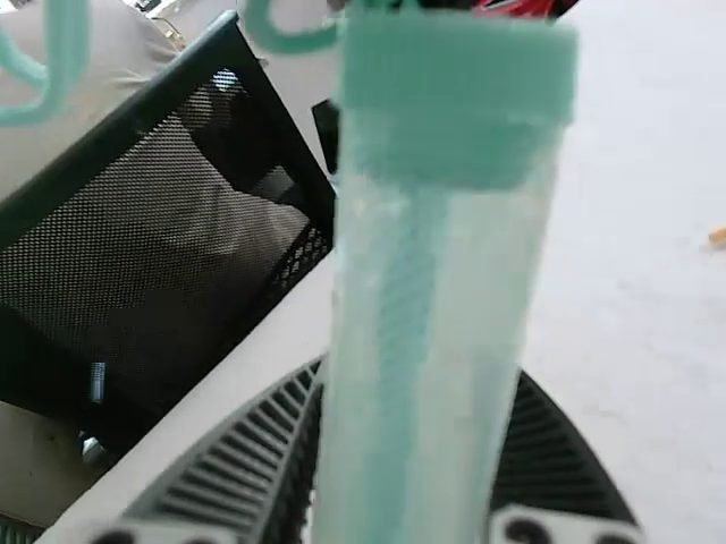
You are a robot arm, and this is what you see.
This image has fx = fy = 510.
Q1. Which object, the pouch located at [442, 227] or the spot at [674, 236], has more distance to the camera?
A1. The spot at [674, 236].

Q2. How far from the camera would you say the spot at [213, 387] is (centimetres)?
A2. Roughly 40.8 cm.

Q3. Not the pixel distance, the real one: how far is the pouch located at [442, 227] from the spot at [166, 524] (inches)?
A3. Roughly 2.5 in.

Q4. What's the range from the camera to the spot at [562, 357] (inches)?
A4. Roughly 9.6 in.

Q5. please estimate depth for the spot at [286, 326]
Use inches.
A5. Roughly 15.9 in.

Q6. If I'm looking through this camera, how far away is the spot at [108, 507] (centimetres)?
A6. Roughly 38.0 cm.

